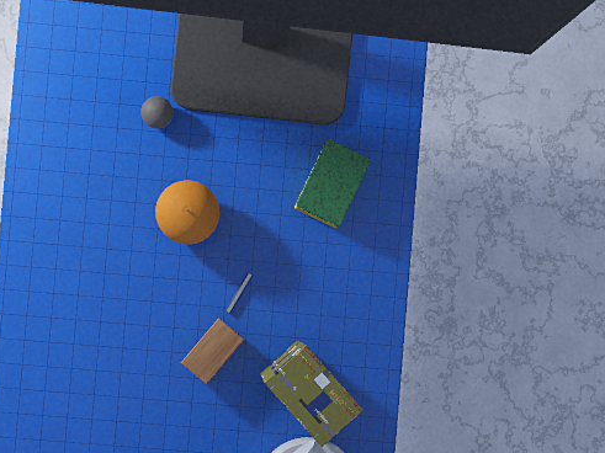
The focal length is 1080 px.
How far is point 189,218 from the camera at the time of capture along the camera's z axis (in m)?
1.282

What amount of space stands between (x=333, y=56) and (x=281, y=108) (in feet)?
0.308

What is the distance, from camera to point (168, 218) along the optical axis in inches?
50.61

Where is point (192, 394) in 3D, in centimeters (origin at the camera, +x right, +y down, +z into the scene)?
(-13.7, 21.0, 133.7)

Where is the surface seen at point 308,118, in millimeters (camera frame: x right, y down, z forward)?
(8, -135, 1362)

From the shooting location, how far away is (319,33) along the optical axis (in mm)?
1371

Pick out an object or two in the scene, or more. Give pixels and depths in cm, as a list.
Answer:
- box (311, 393): 118.4 cm
- sponge (333, 184): 133.0 cm
- block (212, 351): 130.6 cm
- ball (157, 112): 132.0 cm

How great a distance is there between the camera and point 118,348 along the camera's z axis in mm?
1335

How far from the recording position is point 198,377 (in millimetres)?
1303

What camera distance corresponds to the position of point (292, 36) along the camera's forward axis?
1.368 meters

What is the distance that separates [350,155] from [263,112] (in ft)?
0.408

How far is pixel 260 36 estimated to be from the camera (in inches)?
52.12

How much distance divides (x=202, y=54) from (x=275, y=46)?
0.301ft

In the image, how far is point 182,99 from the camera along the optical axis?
1353 mm
